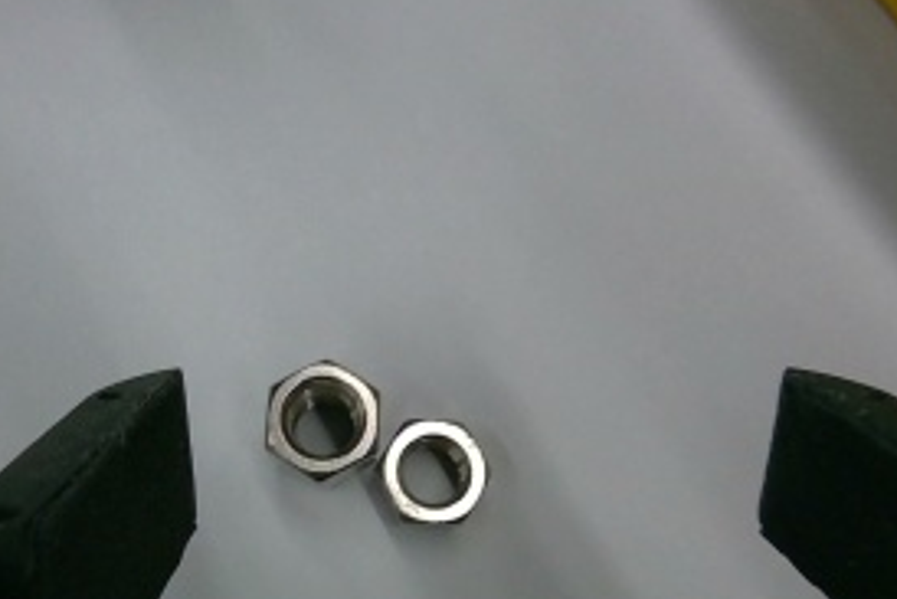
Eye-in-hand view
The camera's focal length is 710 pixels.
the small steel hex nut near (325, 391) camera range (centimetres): 15.0
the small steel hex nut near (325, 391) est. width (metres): 0.023
